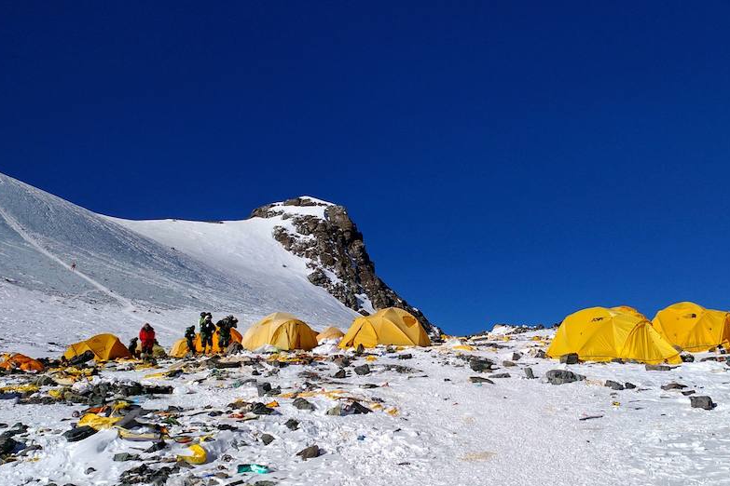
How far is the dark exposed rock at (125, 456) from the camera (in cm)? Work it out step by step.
Endpoints: (113, 457), (139, 456)
Physical size ≈ 38.1 cm
Size in the image = sqrt((139 - 113)^2 + (457 - 456)^2) = 26 px
Focal length ≈ 520 px
Depth = focal length * physical size / size in the image = 520 * 38.1 / 26 = 762.0 cm
